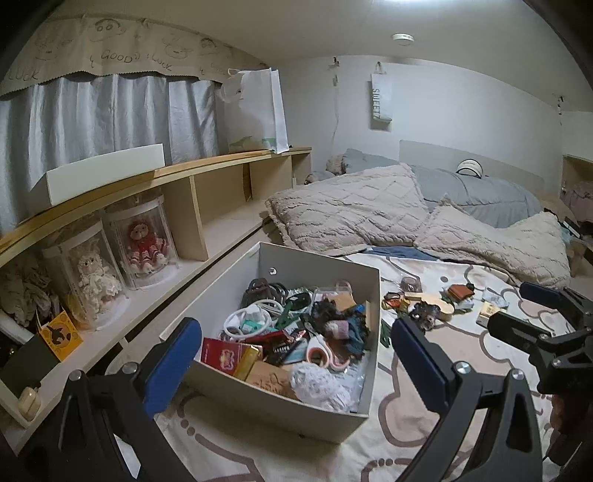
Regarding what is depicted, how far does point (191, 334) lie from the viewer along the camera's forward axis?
0.307 feet

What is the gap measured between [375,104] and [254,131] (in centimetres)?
71.9

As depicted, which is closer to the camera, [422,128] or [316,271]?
[316,271]

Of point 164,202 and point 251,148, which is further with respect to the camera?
point 251,148

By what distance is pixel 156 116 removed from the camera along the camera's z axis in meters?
0.621

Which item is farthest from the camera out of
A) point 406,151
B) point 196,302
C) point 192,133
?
point 406,151

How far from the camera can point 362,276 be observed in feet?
1.452

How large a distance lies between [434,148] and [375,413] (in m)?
1.386

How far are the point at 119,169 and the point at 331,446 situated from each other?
0.536m

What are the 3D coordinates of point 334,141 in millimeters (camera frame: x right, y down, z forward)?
(249, -710, 1288)

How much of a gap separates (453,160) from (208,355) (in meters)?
1.501

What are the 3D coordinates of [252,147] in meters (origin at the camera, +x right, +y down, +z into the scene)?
(-0.178, -0.455, 0.878)

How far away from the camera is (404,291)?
0.531 m

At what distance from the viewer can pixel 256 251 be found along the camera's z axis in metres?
0.475

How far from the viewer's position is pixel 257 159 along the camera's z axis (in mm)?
801

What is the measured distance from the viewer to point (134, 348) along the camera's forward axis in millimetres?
359

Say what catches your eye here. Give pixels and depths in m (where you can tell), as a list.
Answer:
- white box [344,419]: 0.182 m
- red packet [226,354]: 0.285 m
- wooden shelf [222,167]
- grey duvet [481,192]: 0.802 m

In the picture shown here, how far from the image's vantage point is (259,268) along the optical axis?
0.513m
